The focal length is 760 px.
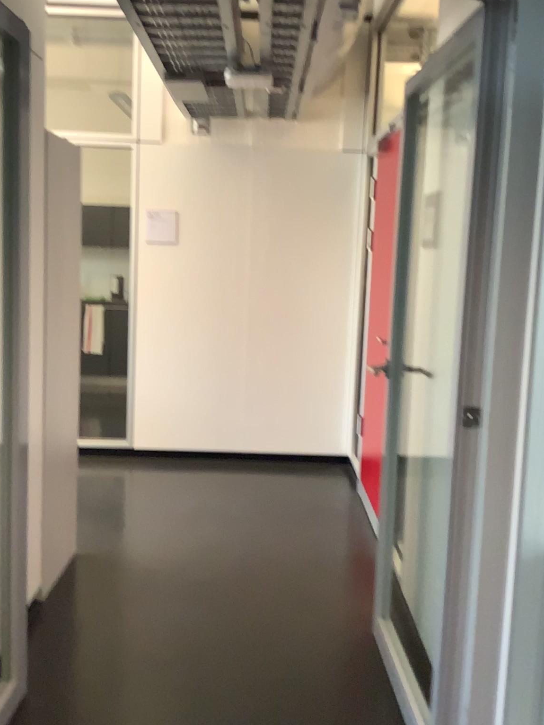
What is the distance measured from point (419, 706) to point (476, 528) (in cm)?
75

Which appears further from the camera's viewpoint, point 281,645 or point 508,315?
point 281,645

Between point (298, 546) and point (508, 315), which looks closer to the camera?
point (508, 315)

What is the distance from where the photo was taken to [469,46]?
6.51ft

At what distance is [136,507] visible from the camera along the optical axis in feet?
14.0

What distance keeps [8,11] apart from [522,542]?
192cm

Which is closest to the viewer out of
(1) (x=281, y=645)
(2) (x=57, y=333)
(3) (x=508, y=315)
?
(3) (x=508, y=315)

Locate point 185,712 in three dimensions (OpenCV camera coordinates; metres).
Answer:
(-0.27, 1.11, 2.43)

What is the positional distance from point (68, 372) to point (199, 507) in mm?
1329

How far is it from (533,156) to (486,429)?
0.66 metres

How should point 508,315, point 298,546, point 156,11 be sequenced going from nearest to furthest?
point 508,315 → point 156,11 → point 298,546

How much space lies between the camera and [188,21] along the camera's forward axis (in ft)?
8.51

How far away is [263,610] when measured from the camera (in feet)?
10.3

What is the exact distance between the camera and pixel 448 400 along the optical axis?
7.56 feet

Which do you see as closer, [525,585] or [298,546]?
[525,585]

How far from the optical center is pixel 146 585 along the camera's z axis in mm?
3325

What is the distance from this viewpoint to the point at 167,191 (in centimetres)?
495

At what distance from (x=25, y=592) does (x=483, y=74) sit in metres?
2.06

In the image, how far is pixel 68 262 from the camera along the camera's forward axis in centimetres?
323

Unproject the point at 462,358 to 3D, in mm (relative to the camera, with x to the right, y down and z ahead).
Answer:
(491, -11, 1948)

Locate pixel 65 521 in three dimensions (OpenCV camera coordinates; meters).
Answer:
(-0.95, 0.73, 3.49)

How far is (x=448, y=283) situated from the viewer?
253 centimetres

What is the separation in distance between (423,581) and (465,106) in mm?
1546
